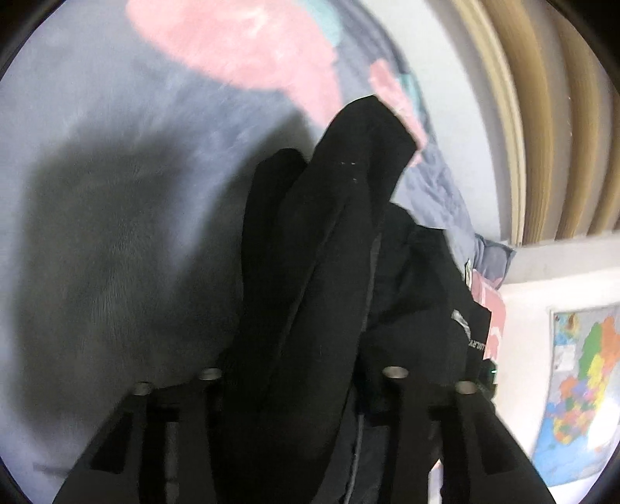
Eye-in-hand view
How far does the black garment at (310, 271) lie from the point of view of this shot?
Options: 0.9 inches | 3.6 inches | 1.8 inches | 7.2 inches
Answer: 3.6 inches
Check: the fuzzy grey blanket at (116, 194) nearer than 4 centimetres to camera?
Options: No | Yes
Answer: No
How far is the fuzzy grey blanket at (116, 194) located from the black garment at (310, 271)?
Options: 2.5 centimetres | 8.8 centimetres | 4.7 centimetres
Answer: 8.8 centimetres
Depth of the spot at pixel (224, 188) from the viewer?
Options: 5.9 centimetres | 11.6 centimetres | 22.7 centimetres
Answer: 11.6 centimetres
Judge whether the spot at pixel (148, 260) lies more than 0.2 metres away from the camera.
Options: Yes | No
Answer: No
